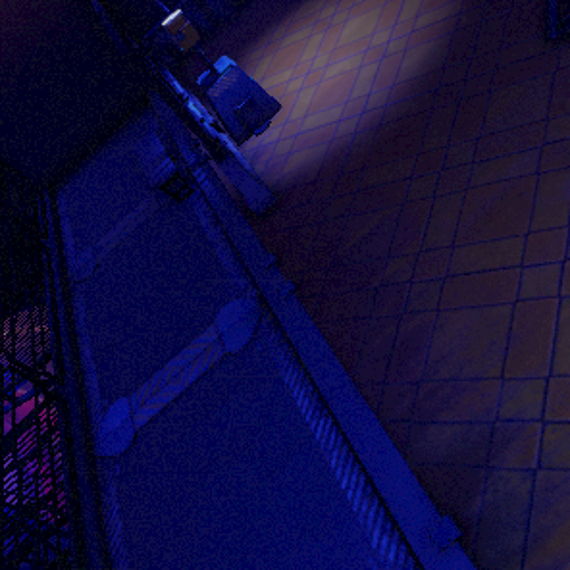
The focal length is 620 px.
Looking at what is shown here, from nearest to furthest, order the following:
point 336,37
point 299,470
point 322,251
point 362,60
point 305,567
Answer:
1. point 305,567
2. point 299,470
3. point 322,251
4. point 362,60
5. point 336,37

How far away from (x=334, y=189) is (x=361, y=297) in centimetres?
233

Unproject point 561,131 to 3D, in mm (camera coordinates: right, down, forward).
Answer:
(3212, -1752, 6965)

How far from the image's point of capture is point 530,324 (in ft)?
18.4

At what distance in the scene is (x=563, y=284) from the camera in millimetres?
5659

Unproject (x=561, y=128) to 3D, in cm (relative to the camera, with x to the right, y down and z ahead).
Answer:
(323, -180, 700)

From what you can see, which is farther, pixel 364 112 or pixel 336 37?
pixel 336 37

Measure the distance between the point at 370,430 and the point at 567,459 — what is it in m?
2.01

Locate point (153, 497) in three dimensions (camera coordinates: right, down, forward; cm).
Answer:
(-157, 265, 767)

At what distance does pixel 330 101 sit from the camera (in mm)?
10854

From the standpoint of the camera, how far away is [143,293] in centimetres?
1100

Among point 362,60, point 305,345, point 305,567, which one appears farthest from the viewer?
point 362,60

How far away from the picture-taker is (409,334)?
652 centimetres

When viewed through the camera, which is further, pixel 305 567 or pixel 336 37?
pixel 336 37

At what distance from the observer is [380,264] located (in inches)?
296

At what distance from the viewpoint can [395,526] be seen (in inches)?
208

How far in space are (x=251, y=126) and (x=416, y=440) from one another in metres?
7.67

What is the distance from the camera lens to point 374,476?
563 cm

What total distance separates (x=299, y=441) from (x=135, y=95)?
41.0 feet

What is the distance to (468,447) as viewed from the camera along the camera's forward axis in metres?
5.22

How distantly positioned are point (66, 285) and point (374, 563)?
9.52m

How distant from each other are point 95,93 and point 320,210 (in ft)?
31.7

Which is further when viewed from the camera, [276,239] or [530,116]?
[276,239]
